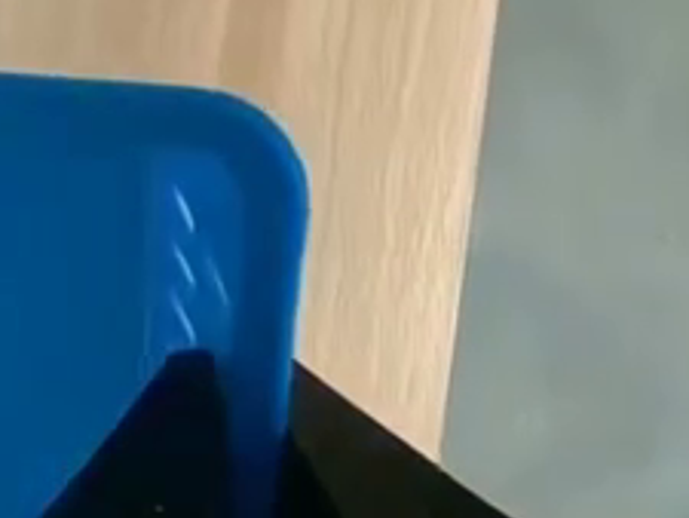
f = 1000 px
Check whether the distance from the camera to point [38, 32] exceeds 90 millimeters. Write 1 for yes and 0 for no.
1

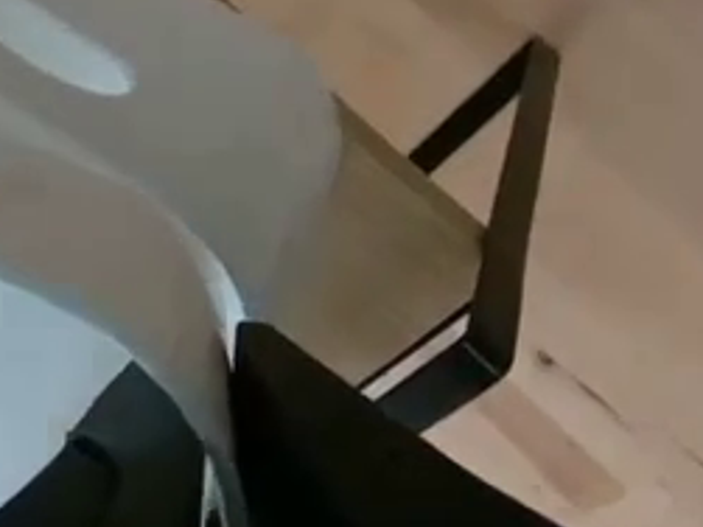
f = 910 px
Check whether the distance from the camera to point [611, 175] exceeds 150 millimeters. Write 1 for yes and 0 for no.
1

